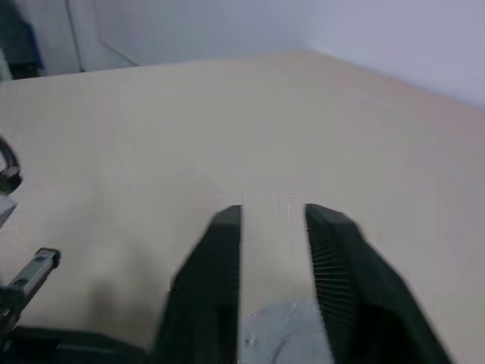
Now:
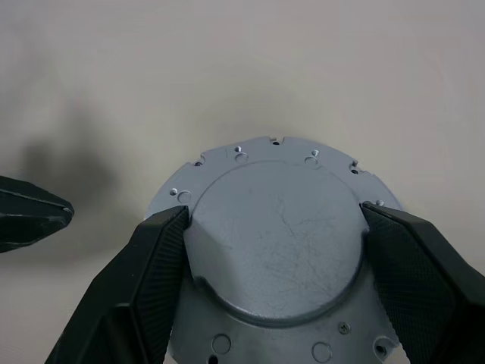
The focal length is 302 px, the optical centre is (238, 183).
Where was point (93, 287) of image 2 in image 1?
on the gripper
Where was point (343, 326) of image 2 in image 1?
out of view
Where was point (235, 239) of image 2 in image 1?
out of view
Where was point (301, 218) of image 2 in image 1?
out of view
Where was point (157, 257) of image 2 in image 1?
on the gripper
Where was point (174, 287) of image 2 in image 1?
on the gripper
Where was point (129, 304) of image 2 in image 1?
on the gripper
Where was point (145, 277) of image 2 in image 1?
on the gripper
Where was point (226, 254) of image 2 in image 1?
out of view
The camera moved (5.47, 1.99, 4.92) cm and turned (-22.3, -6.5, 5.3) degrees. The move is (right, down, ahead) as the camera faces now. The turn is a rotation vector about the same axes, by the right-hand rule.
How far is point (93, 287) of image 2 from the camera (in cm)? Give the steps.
Same point in image 1: it moves with the camera, so can't triangulate
Depth by eye ≈ 6.0 cm
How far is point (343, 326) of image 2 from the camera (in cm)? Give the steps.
Same point in image 1: out of view, so can't triangulate
Depth by eye ≈ 7.9 cm
